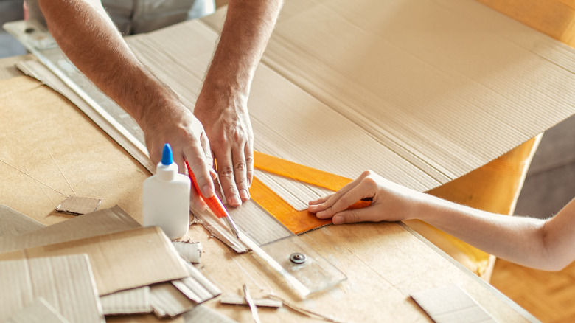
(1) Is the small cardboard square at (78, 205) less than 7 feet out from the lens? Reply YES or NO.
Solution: YES
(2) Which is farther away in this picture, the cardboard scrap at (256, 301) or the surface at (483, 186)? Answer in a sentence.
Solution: That would be the surface at (483, 186).
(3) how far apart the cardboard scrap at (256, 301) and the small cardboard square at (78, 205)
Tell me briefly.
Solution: Looks like 1.1 feet.
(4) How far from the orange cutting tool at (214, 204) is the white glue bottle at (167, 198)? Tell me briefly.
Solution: Just about 0.4 feet.
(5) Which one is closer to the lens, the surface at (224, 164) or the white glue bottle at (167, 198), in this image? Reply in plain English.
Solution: The white glue bottle at (167, 198), by the look of it.
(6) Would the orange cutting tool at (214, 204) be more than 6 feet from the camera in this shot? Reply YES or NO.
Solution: NO
